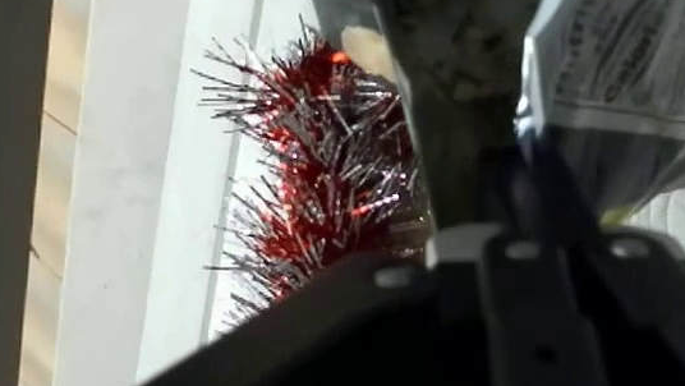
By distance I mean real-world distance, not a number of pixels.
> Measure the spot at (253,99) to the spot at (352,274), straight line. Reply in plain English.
0.261 metres or so.
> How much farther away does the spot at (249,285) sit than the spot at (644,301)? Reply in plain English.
Depth difference is 0.280 metres.
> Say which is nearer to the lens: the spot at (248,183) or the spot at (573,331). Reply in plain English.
The spot at (573,331), by the look of it.
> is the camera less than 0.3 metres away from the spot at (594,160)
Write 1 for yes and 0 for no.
1
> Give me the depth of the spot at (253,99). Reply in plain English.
Somewhere near 0.376 metres.
